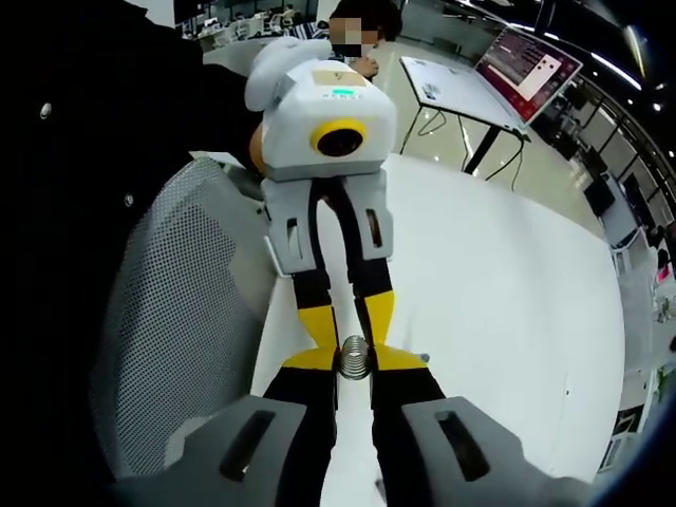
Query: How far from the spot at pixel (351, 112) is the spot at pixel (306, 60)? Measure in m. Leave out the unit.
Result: 0.050
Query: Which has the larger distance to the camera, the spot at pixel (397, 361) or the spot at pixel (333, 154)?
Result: spot at pixel (333, 154)
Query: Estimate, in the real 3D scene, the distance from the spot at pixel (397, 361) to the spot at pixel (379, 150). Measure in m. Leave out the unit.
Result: 0.111
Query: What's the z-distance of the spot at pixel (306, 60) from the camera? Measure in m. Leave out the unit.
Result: 0.088
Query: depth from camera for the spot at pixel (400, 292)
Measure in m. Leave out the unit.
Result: 0.298
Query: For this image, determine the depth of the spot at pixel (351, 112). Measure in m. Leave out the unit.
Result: 0.085
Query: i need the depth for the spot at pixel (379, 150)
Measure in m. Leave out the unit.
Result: 0.119
